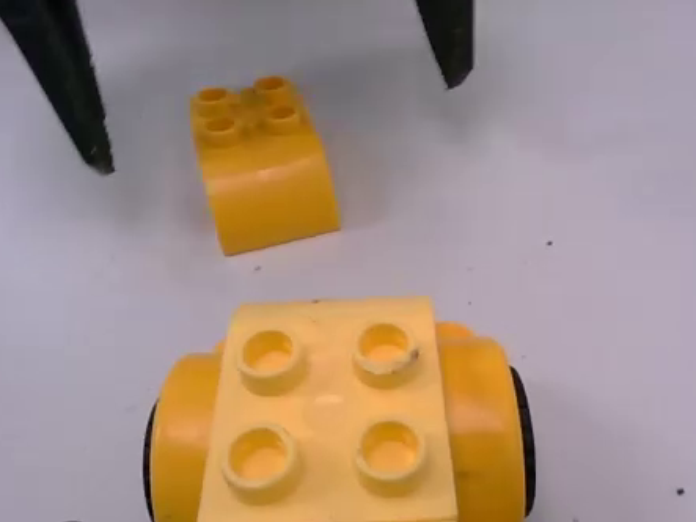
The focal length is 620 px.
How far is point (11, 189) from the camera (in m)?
0.189
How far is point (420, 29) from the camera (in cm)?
25.0
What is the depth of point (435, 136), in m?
0.198
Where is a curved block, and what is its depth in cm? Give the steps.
Location: (264, 180)
Edge pixels: (202, 176), (323, 147)
Span in pixels = √((323 - 202)² + (176 - 147)²) = 124 px
True span ≈ 3.2 cm
Distance = focal length × true span / span in pixels = 620 × 3.2 / 124 = 16.0 cm
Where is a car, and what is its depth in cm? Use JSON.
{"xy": [327, 463], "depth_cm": 8.2}
